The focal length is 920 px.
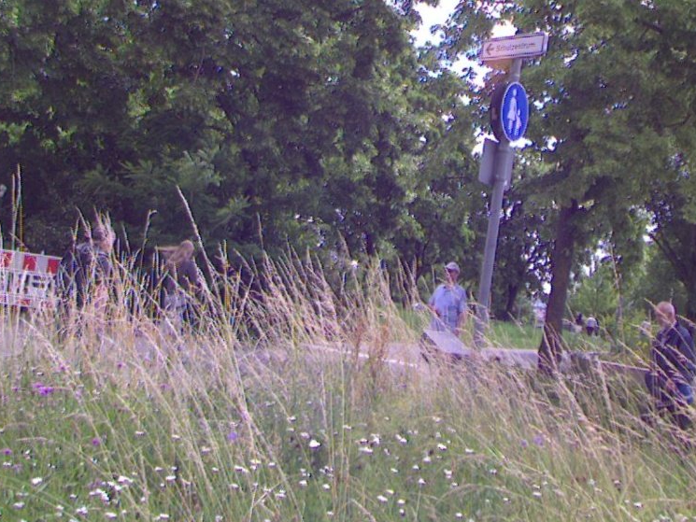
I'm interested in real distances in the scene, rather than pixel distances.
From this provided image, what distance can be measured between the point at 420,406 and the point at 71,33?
46.5ft

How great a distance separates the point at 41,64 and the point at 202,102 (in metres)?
3.17

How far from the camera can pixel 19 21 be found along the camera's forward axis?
15.6 metres

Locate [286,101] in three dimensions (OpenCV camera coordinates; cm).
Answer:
(-126, -312, 1877)

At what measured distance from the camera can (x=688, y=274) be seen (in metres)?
28.6

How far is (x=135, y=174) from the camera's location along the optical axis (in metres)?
18.6

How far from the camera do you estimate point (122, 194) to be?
66.6ft

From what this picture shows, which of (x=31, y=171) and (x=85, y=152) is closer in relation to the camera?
(x=31, y=171)

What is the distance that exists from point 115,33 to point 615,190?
977 centimetres

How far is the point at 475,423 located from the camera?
5.18 meters

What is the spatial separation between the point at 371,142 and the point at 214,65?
3382mm

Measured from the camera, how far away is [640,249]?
1760cm

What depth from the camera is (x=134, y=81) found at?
17972 mm

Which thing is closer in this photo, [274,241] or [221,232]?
[221,232]

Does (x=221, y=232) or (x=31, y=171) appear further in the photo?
(x=31, y=171)

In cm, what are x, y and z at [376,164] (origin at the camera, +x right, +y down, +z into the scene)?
(62, -200, 1996)

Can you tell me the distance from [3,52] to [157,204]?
4.79m

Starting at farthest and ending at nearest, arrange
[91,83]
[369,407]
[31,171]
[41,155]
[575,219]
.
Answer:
[41,155]
[31,171]
[91,83]
[575,219]
[369,407]

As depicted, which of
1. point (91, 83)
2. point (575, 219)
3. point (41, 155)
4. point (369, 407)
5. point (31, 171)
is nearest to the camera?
point (369, 407)

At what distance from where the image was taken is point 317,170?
1899 centimetres

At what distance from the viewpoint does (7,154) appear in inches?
759

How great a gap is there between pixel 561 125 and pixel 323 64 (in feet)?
23.8

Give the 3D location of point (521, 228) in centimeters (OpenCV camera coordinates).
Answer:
(896, -159, 4738)
